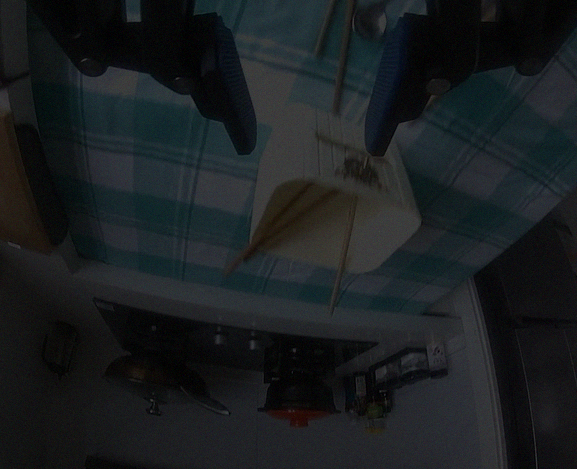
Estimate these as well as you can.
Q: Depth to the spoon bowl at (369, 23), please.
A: Approximately 25.6 cm
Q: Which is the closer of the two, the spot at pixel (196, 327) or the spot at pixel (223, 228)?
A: The spot at pixel (223, 228)
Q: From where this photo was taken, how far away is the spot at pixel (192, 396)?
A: Approximately 65.2 cm
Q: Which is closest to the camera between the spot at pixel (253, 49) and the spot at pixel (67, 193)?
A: The spot at pixel (253, 49)
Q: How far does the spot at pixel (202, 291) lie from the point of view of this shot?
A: Approximately 67.7 cm
